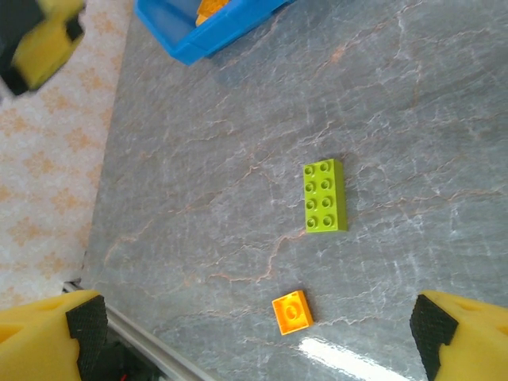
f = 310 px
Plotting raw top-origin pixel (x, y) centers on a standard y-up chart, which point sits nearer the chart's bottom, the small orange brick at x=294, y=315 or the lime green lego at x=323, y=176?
The lime green lego.
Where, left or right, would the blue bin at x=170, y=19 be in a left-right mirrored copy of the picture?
Right.
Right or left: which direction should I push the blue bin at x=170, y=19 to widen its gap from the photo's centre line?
Left.
